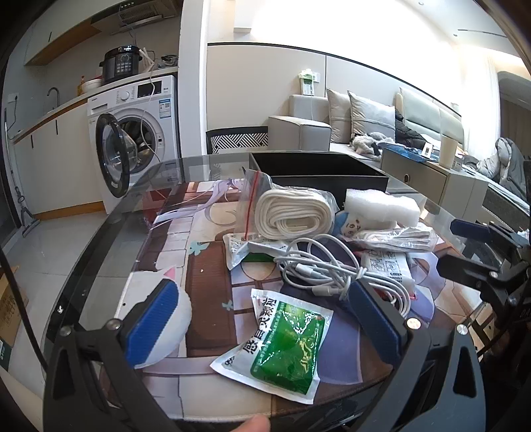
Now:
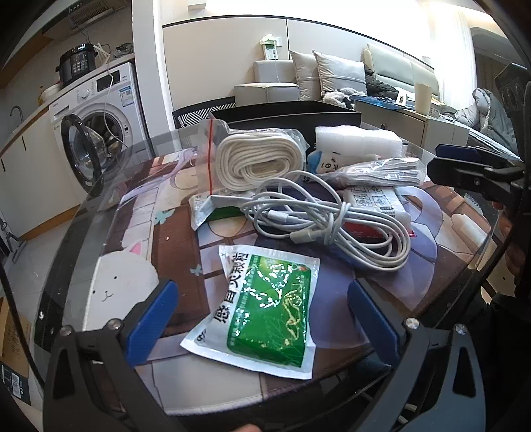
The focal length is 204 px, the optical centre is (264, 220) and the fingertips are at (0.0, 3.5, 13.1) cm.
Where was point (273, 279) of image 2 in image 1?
[295, 325]
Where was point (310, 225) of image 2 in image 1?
[329, 282]
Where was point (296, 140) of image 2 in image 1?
[328, 202]
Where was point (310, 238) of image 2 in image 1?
[328, 293]
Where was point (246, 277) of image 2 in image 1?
[273, 320]
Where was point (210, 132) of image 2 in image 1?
[255, 182]
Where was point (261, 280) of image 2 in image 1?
[285, 324]
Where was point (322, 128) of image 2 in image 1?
[352, 192]
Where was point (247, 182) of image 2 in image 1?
[280, 232]
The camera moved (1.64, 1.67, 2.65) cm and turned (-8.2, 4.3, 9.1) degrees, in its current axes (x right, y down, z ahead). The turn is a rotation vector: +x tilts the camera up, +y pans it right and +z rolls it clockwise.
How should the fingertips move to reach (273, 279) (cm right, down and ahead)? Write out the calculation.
Same point in image 1: (295, 325)
Lens distortion: too large to triangulate
Estimated depth ≈ 11.7 cm
Right of the camera = (x − centre x) × depth / focal length = (273 − 264) × 11.7 / 204 = 0.5 cm
Down from the camera = (y − centre y) × depth / focal length = (279 − 220) × 11.7 / 204 = 3.4 cm
Offset = (right, down, depth) − fingertips = (0.5, 3.4, 11.7) − (0.0, 3.5, 13.1) = (0.5, -0.1, -1.4) cm
Is that point where the fingertips would close? yes
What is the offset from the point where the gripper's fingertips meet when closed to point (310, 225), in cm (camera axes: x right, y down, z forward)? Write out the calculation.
Same point in image 1: (329, 282)
Lens distortion: too large to triangulate
Estimated depth ≈ 14.7 cm
Right of the camera = (x − centre x) × depth / focal length = (310 − 264) × 14.7 / 204 = 3.3 cm
Down from the camera = (y − centre y) × depth / focal length = (225 − 220) × 14.7 / 204 = 0.4 cm
Offset = (right, down, depth) − fingertips = (3.3, 0.4, 14.7) − (0.0, 3.5, 13.1) = (3.3, -3.1, 1.6) cm
Is that point where the fingertips would close? no
